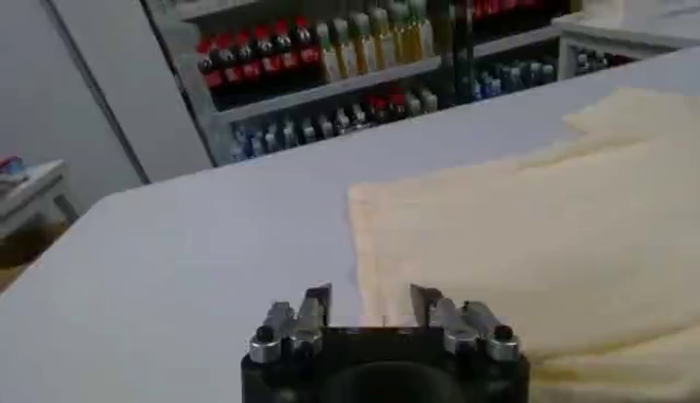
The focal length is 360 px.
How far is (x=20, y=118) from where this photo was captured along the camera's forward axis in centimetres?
184.9

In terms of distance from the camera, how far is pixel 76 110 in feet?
6.11

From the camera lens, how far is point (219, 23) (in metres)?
1.49

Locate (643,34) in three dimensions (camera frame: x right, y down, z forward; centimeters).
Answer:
(68.5, -40.1, 84.0)

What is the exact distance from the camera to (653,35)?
2.681ft

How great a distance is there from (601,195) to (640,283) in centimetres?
12.7

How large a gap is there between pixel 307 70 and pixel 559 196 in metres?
1.15

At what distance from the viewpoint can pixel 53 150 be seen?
6.366ft

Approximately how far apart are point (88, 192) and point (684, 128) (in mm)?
2525

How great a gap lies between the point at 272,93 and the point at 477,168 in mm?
1045

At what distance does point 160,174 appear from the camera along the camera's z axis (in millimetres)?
2074

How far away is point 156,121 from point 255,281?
1904 mm

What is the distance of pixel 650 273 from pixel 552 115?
13.72 inches

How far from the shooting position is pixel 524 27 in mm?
1347

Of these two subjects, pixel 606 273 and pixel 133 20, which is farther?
pixel 133 20

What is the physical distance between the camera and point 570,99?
59.8 centimetres

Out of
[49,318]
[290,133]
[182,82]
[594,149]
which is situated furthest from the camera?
[290,133]

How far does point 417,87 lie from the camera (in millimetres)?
1577

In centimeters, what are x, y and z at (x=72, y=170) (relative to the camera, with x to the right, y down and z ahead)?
(-155.7, -20.0, 200.2)

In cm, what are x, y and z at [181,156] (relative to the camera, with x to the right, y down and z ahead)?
(-96.7, -28.4, 204.5)

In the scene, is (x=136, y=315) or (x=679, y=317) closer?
(x=679, y=317)

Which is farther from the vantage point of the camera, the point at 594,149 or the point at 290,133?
the point at 290,133

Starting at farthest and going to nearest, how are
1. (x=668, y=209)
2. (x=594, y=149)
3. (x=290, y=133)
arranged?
(x=290, y=133), (x=594, y=149), (x=668, y=209)
